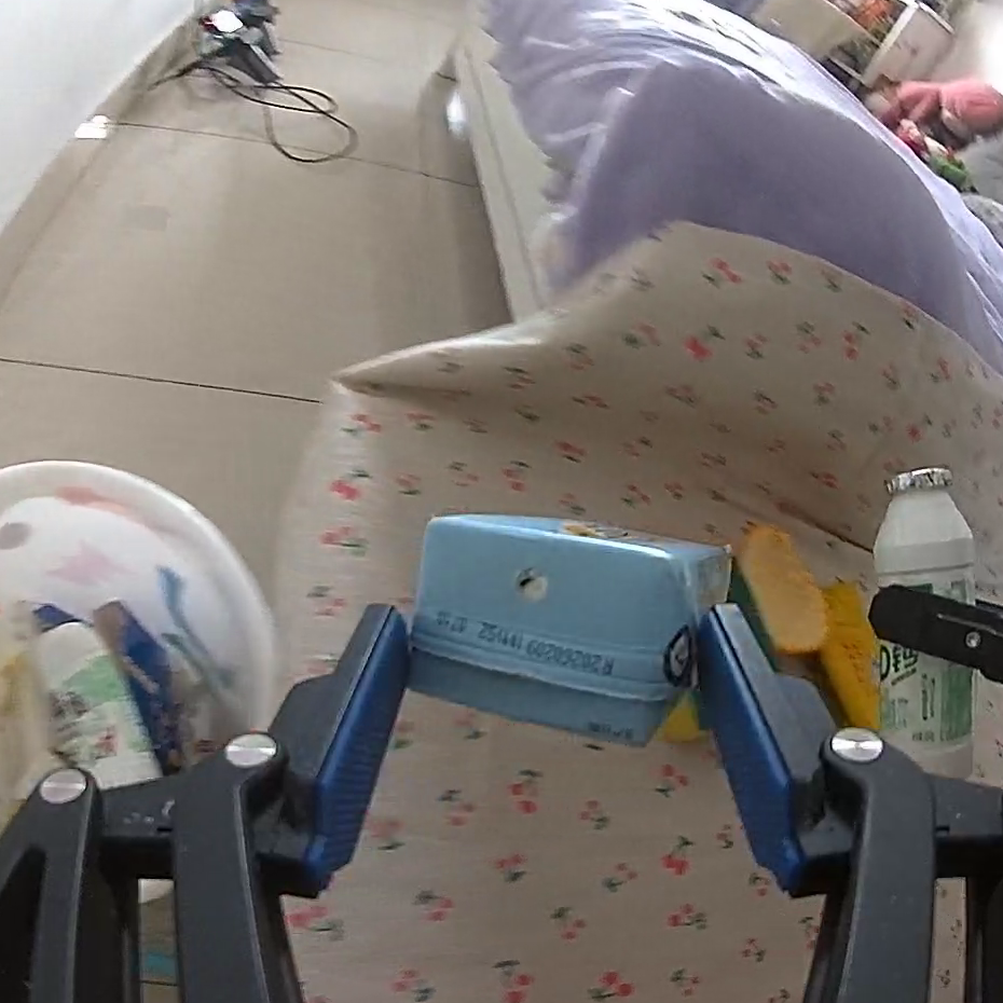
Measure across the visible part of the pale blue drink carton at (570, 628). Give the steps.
Real span ≈ 4.7 cm
Edge pixels: (413, 601), (694, 650)
Span in pixels = sqrt((694 - 413)^2 + (650 - 601)^2) = 285 px
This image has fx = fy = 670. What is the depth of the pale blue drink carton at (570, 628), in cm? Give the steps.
Depth = focal length * real span / span in pixels = 670 * 4.7 / 285 = 11.0 cm
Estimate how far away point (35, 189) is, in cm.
60.6
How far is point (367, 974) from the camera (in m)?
0.168
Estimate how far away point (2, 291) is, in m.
0.581
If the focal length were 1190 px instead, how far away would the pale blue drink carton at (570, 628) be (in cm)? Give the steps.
Depth = focal length * real span / span in pixels = 1190 * 4.7 / 285 = 19.6 cm
